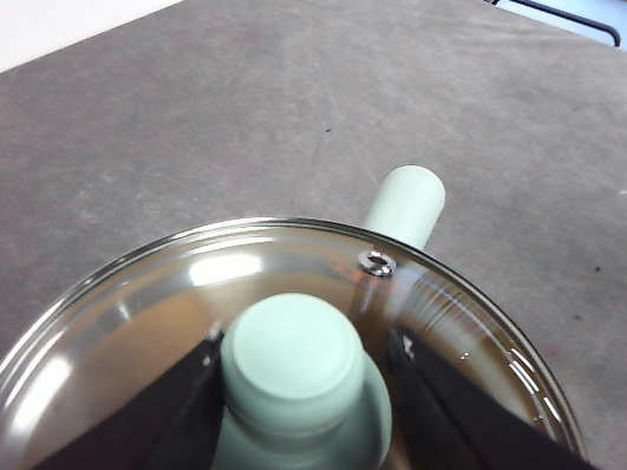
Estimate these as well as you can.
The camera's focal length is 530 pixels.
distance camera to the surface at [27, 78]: 505 mm
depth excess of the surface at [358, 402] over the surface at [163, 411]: 29 mm
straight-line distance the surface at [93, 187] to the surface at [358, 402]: 350 mm
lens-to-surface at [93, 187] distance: 409 mm
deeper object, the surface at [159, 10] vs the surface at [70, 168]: the surface at [159, 10]
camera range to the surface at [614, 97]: 552 mm
